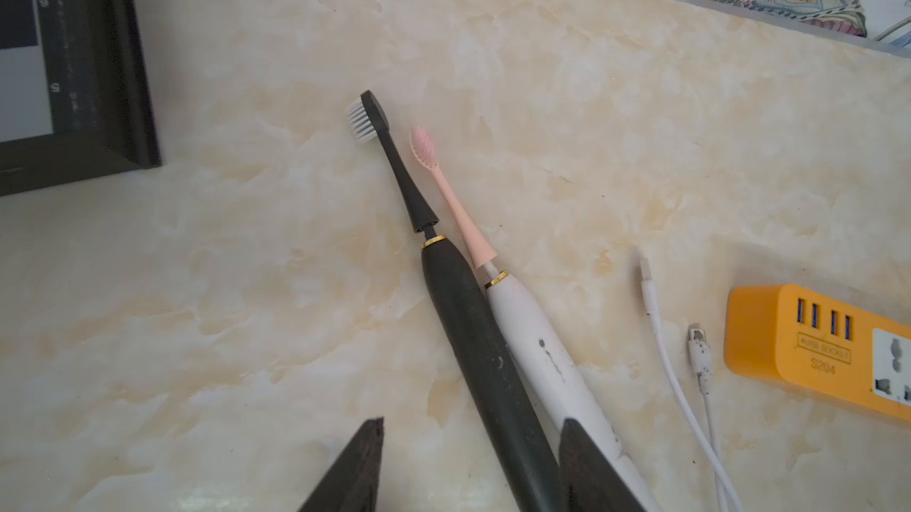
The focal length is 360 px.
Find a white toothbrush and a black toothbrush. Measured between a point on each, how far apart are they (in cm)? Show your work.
White toothbrush: at (541, 353), depth ~ 16.8 cm
Black toothbrush: at (476, 348), depth ~ 16.3 cm
Gap in the image plane ~ 3.1 cm
Depth gap = 16.8 - 16.3 = 0.5 cm
Total distance = sqrt(gap in the image plane**2 + depth gap**2) = sqrt(3.1**2 + 0.5**2) = 3.1 cm
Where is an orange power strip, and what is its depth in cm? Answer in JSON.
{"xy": [828, 348], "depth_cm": 18.9}
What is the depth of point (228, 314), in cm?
16.5
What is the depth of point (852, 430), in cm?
21.7
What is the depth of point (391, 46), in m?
0.208
